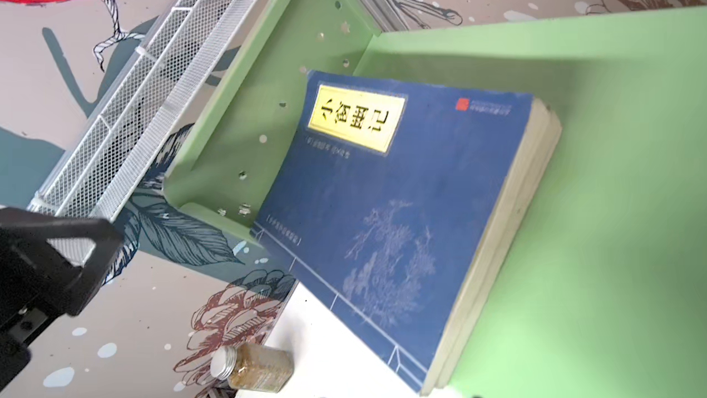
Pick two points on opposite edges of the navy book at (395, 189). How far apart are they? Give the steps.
Actual size ≈ 12.6 cm
Opposite edges: (338, 317), (442, 86)
Size in the image = √((442 - 338)² + (317 - 86)²) = 253 px
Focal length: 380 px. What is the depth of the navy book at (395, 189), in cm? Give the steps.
Depth = focal length · actual size / size in the image = 380 · 12.6 / 253 = 18.9 cm
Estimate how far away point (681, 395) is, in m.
0.123
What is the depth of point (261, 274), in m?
0.714
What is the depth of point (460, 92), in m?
0.187
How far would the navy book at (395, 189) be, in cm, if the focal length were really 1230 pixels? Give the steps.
Depth = focal length · actual size / size in the image = 1230 · 12.6 / 253 = 61.3 cm
